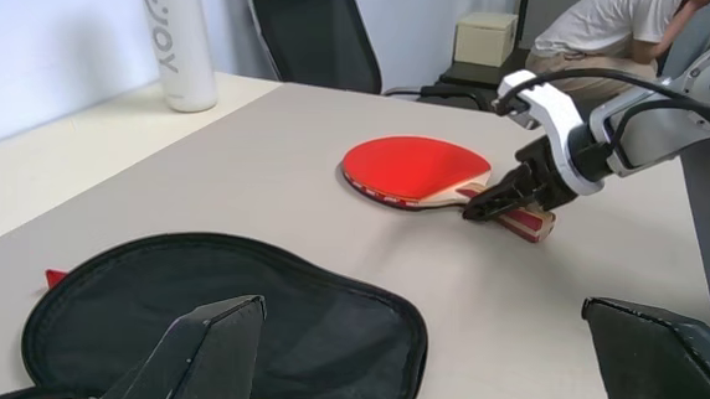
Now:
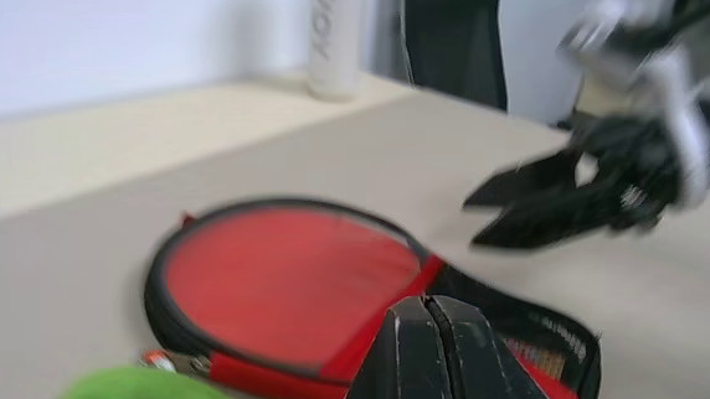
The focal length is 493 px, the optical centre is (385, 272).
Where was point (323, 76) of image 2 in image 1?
[179, 89]
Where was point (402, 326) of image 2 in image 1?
on the gripper
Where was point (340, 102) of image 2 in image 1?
[202, 112]
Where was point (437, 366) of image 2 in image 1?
on the gripper
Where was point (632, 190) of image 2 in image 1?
moved
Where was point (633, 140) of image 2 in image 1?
moved
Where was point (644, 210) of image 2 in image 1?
moved
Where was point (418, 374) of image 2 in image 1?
on the gripper
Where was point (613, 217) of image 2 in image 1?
moved
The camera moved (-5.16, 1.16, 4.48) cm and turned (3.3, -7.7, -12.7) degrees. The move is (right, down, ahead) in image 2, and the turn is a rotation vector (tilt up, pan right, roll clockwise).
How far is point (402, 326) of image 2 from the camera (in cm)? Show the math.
Same point in image 1: it moves with the camera, so can't triangulate
Estimated depth ≈ 7.8 cm
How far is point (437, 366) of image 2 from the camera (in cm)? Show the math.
Same point in image 1: it moves with the camera, so can't triangulate
Estimated depth ≈ 6.9 cm
